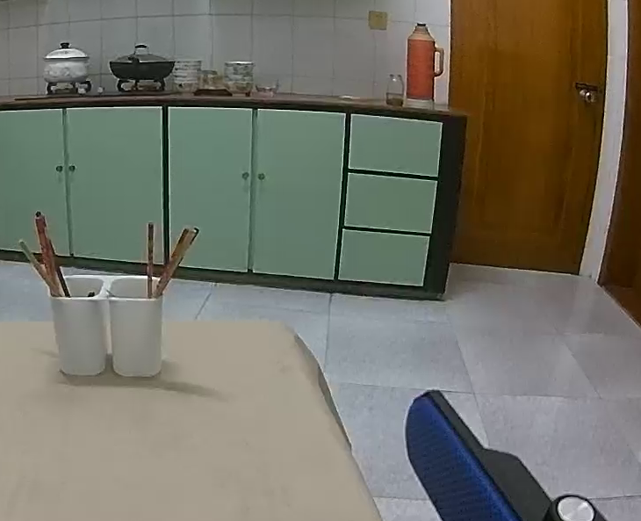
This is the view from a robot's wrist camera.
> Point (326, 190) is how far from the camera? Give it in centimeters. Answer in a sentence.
Point (326, 190) appears at a camera distance of 216.4 centimeters.
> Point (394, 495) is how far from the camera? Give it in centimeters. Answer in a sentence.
Point (394, 495) appears at a camera distance of 121.4 centimeters.
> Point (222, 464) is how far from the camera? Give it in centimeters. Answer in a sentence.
Point (222, 464) appears at a camera distance of 55.7 centimeters.
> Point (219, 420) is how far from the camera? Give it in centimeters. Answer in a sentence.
Point (219, 420) appears at a camera distance of 63.1 centimeters.
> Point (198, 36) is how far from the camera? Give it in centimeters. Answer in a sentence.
Point (198, 36) appears at a camera distance of 246.3 centimeters.
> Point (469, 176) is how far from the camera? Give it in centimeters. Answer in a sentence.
Point (469, 176) appears at a camera distance of 267.4 centimeters.
